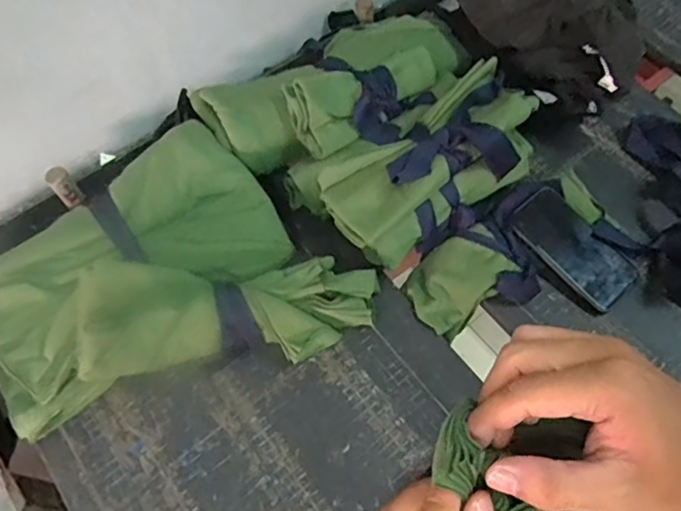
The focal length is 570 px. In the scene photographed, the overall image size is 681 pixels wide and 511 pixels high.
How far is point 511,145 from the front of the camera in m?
0.65

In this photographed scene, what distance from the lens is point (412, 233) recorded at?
63.2 centimetres

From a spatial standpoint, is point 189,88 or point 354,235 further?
point 189,88

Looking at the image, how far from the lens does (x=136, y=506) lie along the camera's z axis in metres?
0.56

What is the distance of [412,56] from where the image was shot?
2.274 ft

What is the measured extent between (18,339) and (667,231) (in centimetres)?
70.6

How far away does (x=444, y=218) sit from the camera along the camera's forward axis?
64.7 centimetres

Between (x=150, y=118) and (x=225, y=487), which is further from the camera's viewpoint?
(x=150, y=118)

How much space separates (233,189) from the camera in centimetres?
63.6

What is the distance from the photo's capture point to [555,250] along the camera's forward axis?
0.64 m

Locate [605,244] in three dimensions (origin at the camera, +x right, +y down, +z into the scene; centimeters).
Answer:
(30.5, -1.3, 64.5)

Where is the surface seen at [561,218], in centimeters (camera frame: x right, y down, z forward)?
(25.6, -4.2, 65.2)

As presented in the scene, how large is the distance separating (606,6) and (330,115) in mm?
333

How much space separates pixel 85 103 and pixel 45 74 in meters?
0.05

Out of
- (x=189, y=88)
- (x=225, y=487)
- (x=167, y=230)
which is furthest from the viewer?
(x=189, y=88)

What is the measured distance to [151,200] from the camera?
62.1cm

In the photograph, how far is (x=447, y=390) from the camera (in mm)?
592

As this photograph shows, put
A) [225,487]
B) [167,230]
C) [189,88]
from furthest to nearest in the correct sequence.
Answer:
[189,88], [167,230], [225,487]

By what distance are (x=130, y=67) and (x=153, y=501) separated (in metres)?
0.49

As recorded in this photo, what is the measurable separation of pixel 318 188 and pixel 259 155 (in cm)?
8.3

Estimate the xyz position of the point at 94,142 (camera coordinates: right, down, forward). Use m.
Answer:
(-0.312, -0.144, 0.734)

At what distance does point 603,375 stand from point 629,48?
21.18 inches

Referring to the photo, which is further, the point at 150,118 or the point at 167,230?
the point at 150,118
